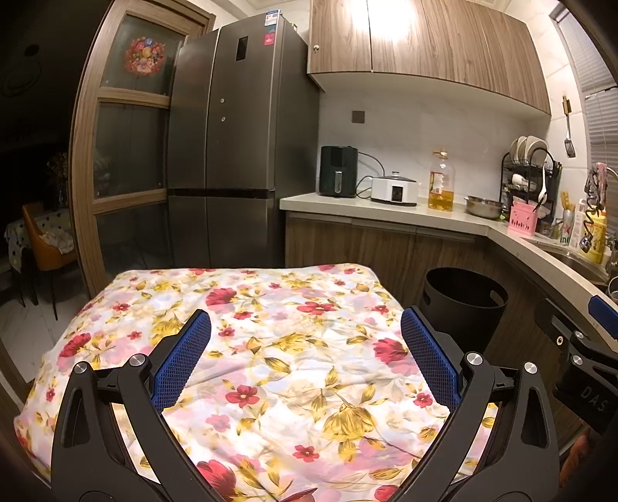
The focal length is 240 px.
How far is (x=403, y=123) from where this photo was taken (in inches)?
51.20

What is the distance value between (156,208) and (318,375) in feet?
4.535

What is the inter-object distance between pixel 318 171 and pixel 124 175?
1262mm

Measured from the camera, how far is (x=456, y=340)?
386 millimetres

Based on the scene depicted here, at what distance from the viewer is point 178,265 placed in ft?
4.309

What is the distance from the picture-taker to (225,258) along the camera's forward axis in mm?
1158

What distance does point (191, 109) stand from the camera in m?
0.998

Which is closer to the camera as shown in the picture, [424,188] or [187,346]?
[187,346]

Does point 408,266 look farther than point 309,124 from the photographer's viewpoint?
No

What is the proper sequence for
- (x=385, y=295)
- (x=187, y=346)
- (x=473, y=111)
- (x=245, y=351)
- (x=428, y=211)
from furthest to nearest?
(x=473, y=111)
(x=428, y=211)
(x=385, y=295)
(x=245, y=351)
(x=187, y=346)

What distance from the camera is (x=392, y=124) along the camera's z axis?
1.327 m

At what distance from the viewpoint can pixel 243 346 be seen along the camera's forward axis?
35.2 cm

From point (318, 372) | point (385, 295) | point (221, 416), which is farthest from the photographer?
point (385, 295)

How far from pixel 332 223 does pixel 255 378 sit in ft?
2.777

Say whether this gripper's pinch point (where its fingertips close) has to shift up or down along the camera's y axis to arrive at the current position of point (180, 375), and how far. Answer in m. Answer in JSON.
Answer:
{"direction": "down", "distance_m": 0.018}

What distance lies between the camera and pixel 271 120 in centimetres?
89.9

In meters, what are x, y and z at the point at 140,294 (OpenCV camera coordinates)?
(-0.394, 0.116, 0.450)

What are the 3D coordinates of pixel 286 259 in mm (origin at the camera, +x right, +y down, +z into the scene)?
(-100, 70, 1198)

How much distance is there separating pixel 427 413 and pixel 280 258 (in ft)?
3.332

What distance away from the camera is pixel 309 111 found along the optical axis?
1.283 meters

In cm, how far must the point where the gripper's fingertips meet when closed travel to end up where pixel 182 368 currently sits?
7.5

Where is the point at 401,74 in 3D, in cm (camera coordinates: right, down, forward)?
(50.4, -90.9, 92.5)

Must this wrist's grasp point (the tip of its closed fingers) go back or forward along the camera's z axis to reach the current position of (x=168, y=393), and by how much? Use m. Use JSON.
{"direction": "back", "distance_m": 0.067}

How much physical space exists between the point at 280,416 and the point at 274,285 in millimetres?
356

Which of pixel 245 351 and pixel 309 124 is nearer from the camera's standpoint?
pixel 245 351

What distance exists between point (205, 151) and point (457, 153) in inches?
59.57

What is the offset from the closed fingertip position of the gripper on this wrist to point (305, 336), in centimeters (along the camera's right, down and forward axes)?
(-0.2, 12.3, 25.9)
